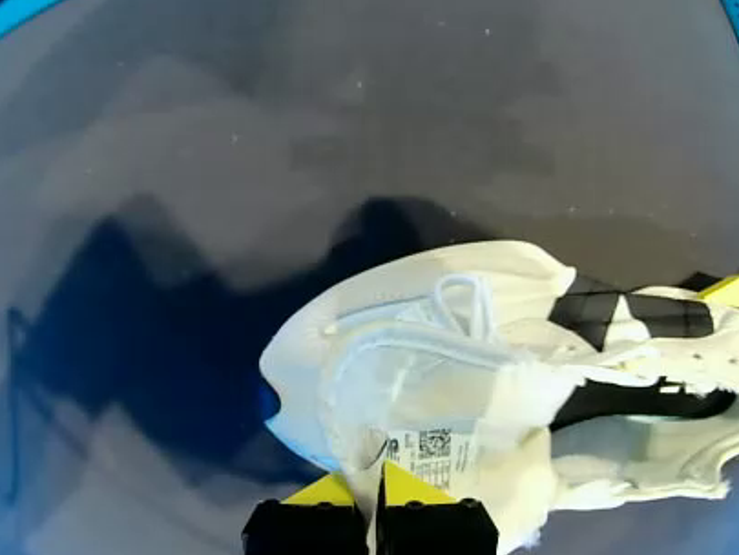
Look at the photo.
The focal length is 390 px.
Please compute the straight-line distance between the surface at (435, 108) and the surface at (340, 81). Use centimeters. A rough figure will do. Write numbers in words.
five centimetres
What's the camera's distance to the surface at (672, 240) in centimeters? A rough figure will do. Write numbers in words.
nineteen centimetres
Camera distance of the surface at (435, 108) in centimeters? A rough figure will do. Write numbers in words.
nineteen centimetres
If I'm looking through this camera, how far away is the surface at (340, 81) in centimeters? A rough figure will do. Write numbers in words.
nineteen centimetres
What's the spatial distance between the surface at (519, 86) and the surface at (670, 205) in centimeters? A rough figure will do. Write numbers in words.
twelve centimetres
